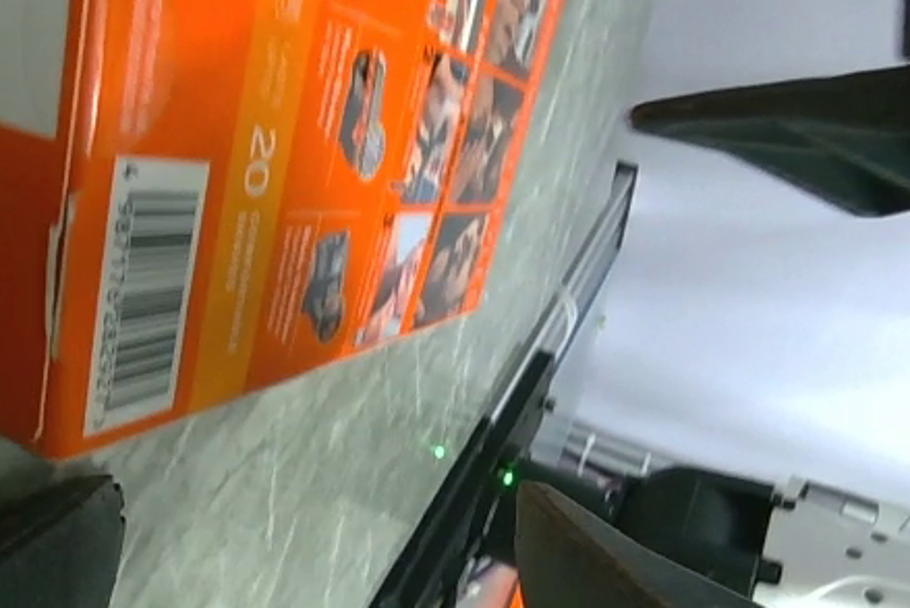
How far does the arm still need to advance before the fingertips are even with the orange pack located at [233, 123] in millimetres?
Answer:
16 mm
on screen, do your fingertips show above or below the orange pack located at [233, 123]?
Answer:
below
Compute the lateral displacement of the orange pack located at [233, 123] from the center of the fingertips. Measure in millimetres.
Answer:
10 mm left
